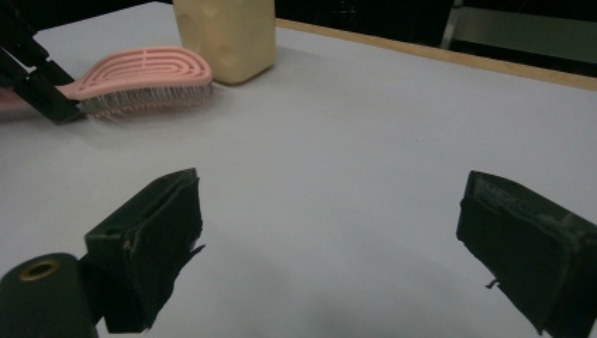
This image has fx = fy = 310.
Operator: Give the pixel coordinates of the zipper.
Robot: I can't tell, because I don't see any zipper.
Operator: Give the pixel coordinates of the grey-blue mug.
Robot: I'd need a view that shows the grey-blue mug, and this one doesn't.
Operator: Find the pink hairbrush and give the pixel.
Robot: (x=144, y=75)
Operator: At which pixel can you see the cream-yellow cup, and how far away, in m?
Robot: (x=225, y=35), 0.289m
